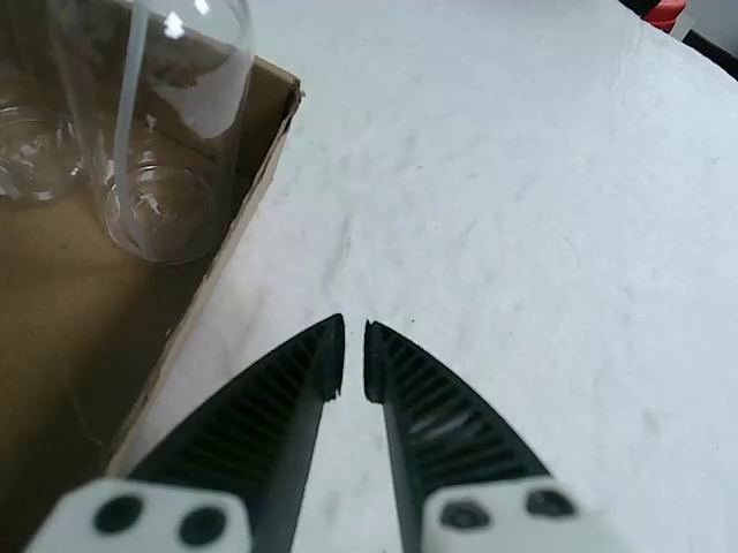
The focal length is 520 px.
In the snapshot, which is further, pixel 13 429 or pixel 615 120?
pixel 615 120

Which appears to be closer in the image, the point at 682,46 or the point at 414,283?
the point at 414,283

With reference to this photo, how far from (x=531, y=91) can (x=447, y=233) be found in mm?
131

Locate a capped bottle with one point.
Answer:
(173,127)

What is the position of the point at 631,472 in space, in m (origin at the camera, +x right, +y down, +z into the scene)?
(0.100, 0.079, 0.209)

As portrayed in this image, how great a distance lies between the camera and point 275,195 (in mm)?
212

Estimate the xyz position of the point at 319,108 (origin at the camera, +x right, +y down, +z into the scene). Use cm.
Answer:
(-2.9, -7.8, 24.2)

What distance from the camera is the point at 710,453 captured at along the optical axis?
228mm

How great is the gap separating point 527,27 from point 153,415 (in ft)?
1.049

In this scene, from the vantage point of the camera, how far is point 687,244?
29.2 cm

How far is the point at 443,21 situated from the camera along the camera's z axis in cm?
31.0

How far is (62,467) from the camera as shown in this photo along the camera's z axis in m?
0.143

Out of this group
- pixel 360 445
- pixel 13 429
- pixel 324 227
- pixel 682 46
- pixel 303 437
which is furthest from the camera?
pixel 682 46

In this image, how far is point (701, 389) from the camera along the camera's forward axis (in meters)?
0.244

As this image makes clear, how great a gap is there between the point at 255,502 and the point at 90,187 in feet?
0.481

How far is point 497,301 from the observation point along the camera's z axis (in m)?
0.226

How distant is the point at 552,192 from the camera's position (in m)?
0.272

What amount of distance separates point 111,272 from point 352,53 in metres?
0.166
